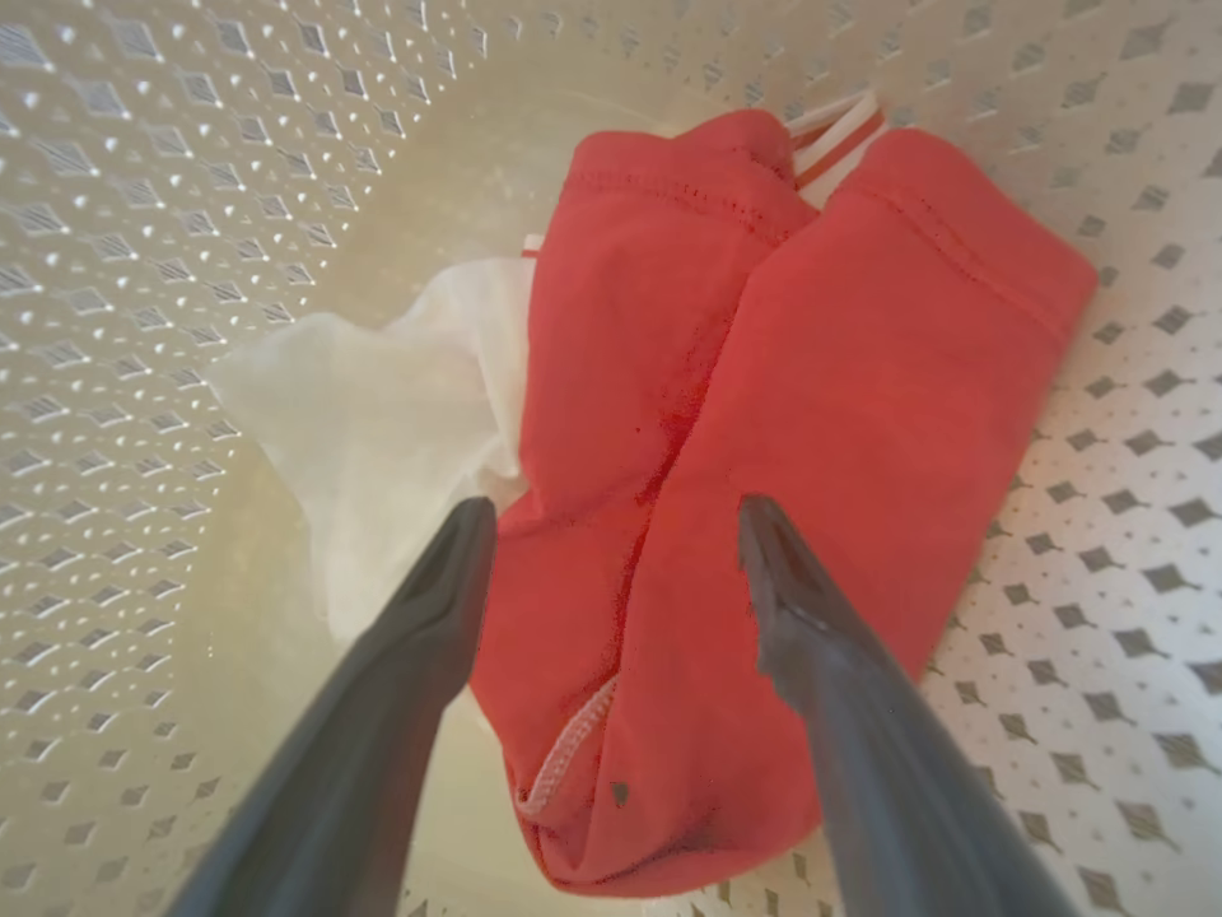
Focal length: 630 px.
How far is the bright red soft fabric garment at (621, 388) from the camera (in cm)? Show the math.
Physical size ≈ 14.6 cm
Edges: (499, 737), (717, 119)
Size in the image = √((717 - 499)² + (737 - 119)²) = 655 px
Distance = focal length · physical size / size in the image = 630 · 14.6 / 655 = 14.0 cm
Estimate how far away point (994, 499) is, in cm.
13.0
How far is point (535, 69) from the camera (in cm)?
16.1
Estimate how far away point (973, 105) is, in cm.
11.4
